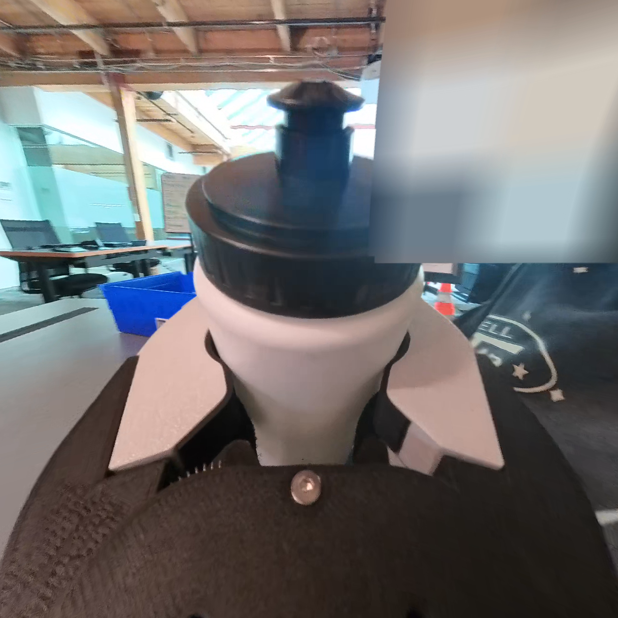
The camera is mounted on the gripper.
Tell me the distance from the viewpoint to the blue bin at pixel (147, 304). Tell me briefly. Estimated at 487 mm.
Give the depth of the grey table at pixel (50, 368) relative to the camera. Tell me briefly. Somewhere near 406 mm.
Compare the spot at (610, 350) with the white bottle at pixel (307, 374): which one is closer to the camera? Tell me briefly. Pretty sure it's the white bottle at pixel (307, 374).
Determine whether the spot at (78, 104) is located at a distance greater than 3400 mm from the camera. Yes.
Estimate the camera's range to the spot at (32, 111). Tell me briefly. It's 3918 mm away.
